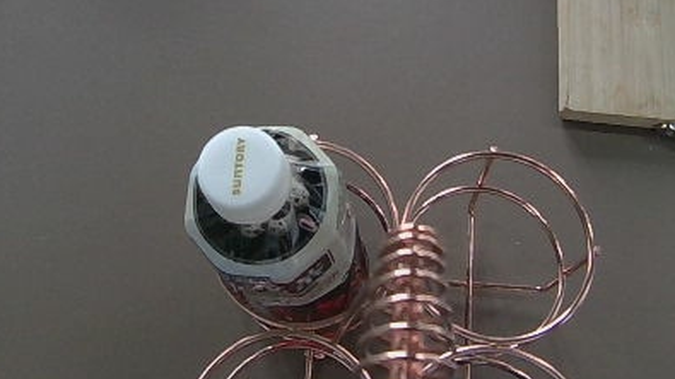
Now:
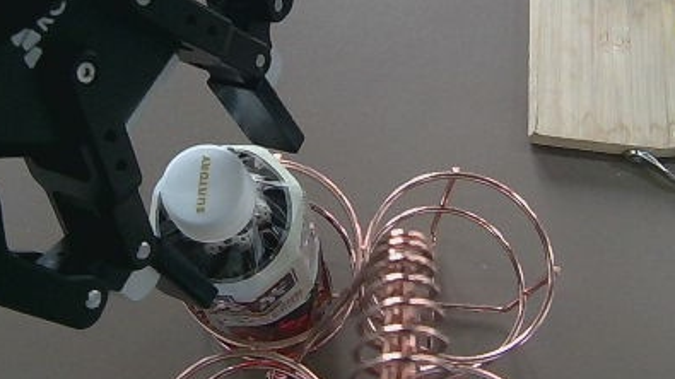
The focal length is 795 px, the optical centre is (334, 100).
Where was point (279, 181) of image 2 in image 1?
[314, 162]
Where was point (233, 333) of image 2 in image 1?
[271, 314]
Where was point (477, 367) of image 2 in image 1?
[515, 348]
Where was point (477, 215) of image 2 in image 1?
[515, 195]
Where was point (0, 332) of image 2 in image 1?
[41, 315]
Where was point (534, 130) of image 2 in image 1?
[564, 105]
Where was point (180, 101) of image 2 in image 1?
[210, 84]
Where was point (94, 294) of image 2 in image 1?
moved
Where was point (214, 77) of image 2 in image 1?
moved
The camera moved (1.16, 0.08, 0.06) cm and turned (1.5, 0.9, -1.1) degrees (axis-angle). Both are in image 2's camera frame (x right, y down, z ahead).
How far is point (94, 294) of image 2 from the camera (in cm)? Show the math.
Same point in image 1: it moved, so can't triangulate
Depth ≈ 23.1 cm
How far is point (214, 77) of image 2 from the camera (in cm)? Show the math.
Same point in image 1: it moved, so can't triangulate
Depth ≈ 27.3 cm
